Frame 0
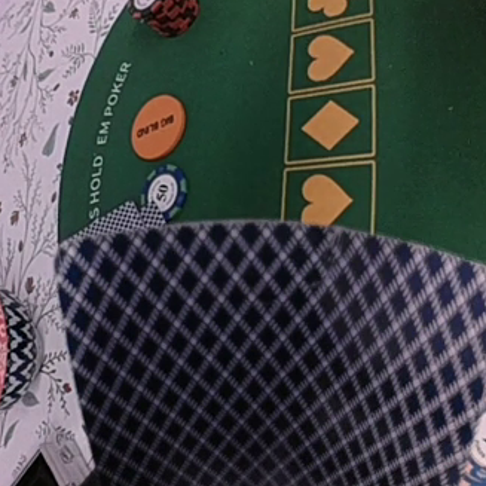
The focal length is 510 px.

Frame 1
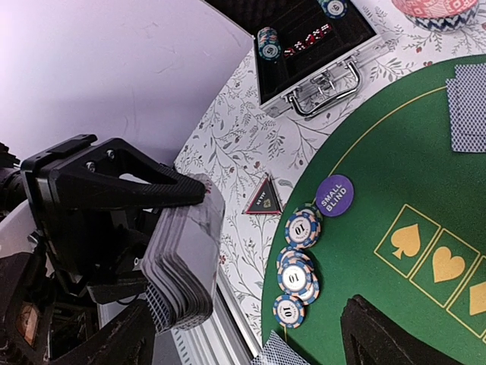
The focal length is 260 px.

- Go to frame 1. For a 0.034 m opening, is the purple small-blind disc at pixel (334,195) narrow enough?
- No
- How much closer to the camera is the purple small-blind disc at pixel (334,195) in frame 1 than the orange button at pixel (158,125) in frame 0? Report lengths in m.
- 0.084 m
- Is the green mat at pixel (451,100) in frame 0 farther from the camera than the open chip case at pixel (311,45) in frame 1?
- No
